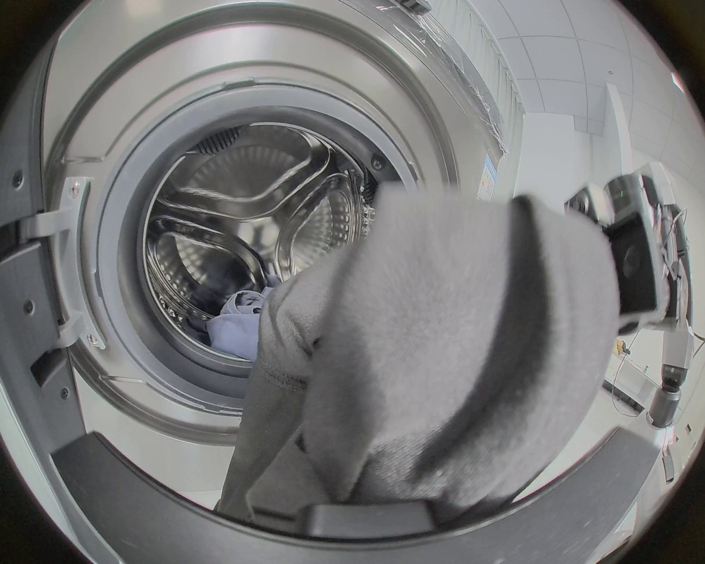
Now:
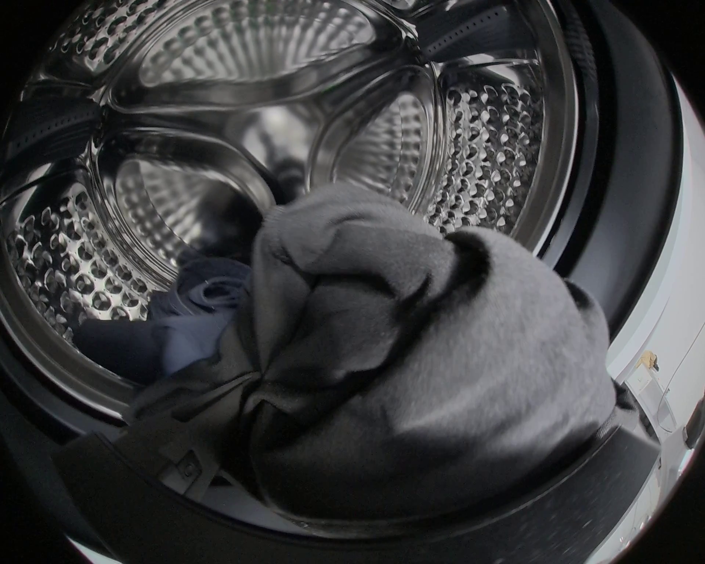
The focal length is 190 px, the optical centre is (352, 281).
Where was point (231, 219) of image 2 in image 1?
[234, 273]
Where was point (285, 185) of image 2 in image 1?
[266, 256]
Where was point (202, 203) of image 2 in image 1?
[218, 264]
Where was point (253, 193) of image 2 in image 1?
[247, 260]
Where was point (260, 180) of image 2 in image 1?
[250, 254]
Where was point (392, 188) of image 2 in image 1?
[331, 249]
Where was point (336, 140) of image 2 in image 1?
[292, 231]
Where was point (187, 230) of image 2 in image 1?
[205, 279]
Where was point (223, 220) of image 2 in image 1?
[230, 274]
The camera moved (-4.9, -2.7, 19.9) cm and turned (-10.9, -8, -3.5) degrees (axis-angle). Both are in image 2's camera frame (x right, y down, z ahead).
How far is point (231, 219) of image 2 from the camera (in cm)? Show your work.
Match in image 1: (234, 273)
Lens distortion: too large to triangulate
Depth ≈ 22.1 cm
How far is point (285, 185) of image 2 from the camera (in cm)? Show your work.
Match in image 1: (266, 256)
Lens distortion: too large to triangulate
Depth ≈ 20.3 cm
